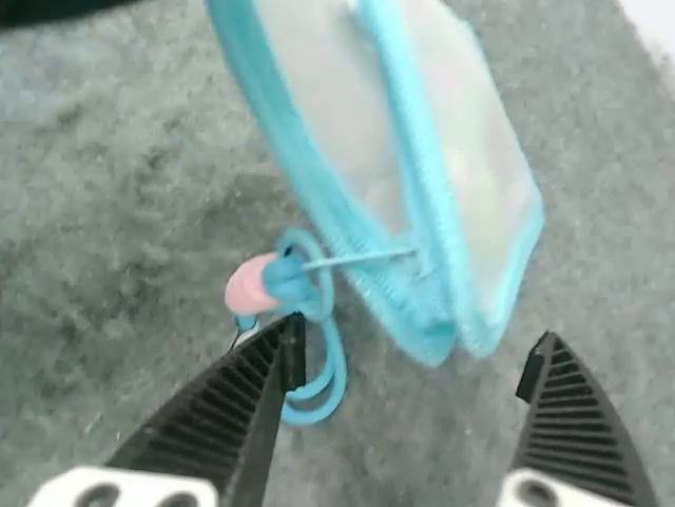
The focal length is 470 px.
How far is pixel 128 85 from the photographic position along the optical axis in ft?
0.740

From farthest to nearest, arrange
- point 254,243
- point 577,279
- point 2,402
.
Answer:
point 577,279
point 254,243
point 2,402

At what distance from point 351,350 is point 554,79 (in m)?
0.237

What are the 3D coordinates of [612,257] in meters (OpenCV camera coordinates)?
(0.168, 0.002, 0.304)

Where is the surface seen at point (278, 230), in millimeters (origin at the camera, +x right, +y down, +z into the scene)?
(-34, -11, 234)

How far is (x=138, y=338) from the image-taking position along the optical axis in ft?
0.659

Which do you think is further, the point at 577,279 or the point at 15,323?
the point at 577,279

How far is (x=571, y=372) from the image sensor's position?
10.5 cm

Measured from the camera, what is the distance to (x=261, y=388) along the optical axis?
106 millimetres

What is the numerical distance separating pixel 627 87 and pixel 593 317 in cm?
18.4

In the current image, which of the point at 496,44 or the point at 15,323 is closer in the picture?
the point at 15,323

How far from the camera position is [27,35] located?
8.50 inches

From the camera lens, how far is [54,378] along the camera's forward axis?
18.8 centimetres

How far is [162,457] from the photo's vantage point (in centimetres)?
8.0

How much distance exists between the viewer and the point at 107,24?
0.229 meters

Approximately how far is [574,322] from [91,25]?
0.300 m

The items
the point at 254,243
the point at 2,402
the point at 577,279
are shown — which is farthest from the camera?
the point at 577,279

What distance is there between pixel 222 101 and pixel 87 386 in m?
0.144

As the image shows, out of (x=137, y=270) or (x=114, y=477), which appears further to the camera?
(x=137, y=270)

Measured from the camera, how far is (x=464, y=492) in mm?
231

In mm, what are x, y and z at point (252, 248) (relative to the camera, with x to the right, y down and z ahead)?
(-45, -2, 226)

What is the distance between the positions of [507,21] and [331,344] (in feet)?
0.831

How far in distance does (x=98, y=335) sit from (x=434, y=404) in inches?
6.16
